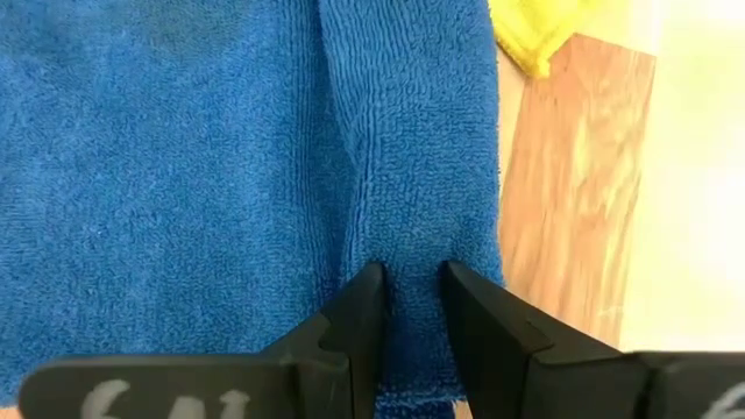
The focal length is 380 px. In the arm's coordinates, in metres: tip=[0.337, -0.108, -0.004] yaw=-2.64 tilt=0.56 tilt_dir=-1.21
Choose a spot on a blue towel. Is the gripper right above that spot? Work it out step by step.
Blue towel: pixel (437, 116)
Going straight down, the gripper lands at: (410, 279)
Error right in the picture ≈ 0.008 m
Error up in the picture ≈ 0.045 m
Picture right, in the arm's axes = (cos(yaw), sin(yaw)) = (cos(-2.64), sin(-2.64)) = (-0.877, -0.481)
Picture up, in the arm's axes = (-sin(yaw), cos(yaw)) = (0.481, -0.877)
Move = error right × picture right + error up × picture up = 0.008 × (-0.877, -0.481) + 0.045 × (0.481, -0.877) = (0.015, -0.043) m
Goal = tip + move = (0.337, -0.108) + (0.015, -0.043) = (0.352, -0.151) m
Distance to move = √(0.015² + (-0.043)²) = 0.046 m
Lined up (within 0.02 m)? 0.046 ≥ 0.02, so no
